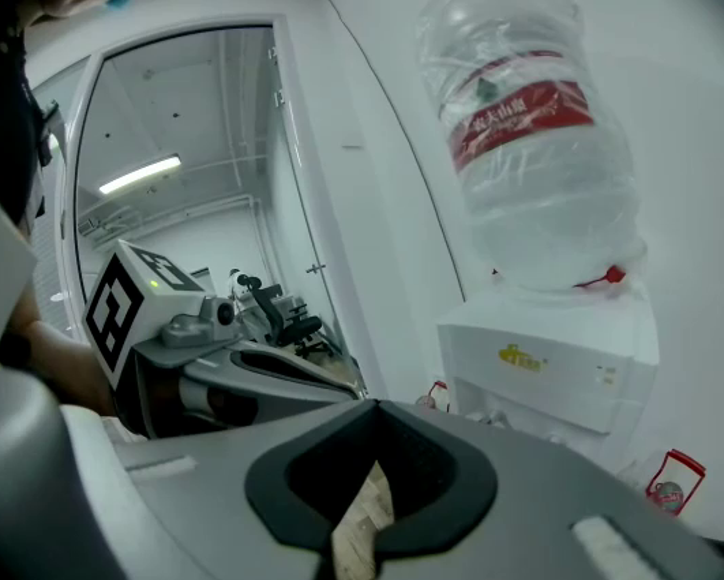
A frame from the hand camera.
[request] Which is the far one, the spot at [345, 288] or the spot at [207, 154]?
[reply] spot at [207, 154]
[request] Looking at this photo, what's the depth of the spot at [370, 186]? [centimetres] Number only.
[reply] 76.4
[request] Work out whether the spot at [297, 291] or the spot at [314, 350] is the more distant one.
[reply] spot at [297, 291]
[request] How far is the spot at [396, 356] from where the picture was taken? [centimetres] Number only.
[reply] 82.6
[request] distance the spot at [370, 186] and the spot at [207, 154]
[centimetres] Number only.
[reply] 370.4
